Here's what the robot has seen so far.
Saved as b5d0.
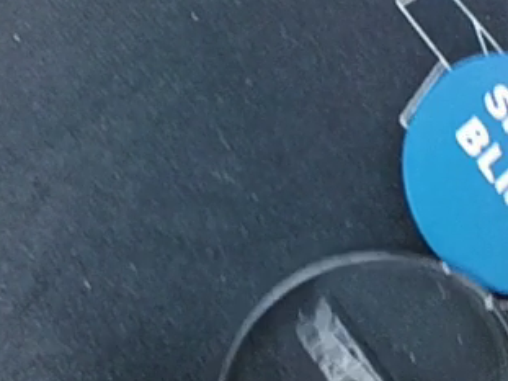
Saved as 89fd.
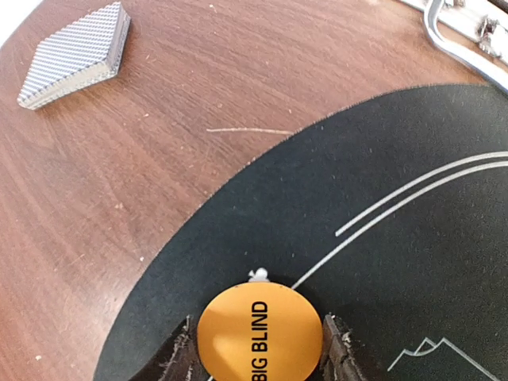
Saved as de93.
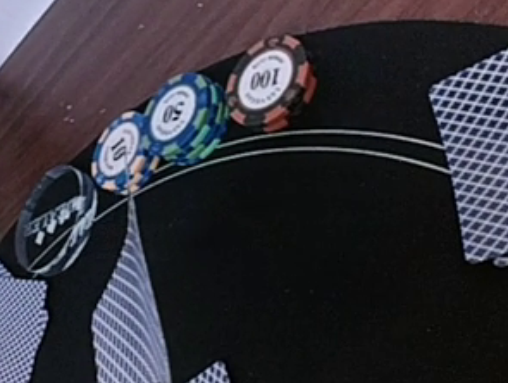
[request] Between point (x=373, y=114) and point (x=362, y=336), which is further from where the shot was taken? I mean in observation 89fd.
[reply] point (x=373, y=114)
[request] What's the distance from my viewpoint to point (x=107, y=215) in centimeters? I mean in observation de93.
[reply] 27.6 cm
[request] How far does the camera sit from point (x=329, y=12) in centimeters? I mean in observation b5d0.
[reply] 11.0 cm
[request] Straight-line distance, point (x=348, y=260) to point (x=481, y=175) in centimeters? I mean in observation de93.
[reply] 4.9 cm
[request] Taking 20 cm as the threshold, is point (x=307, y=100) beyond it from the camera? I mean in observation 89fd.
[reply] no
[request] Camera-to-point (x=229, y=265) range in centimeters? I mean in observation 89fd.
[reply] 10.5 cm
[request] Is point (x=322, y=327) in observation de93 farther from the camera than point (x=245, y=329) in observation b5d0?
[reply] yes
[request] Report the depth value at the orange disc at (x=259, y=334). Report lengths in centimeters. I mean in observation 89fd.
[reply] 9.1 cm
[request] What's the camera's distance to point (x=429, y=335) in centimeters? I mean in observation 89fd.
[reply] 8.7 cm
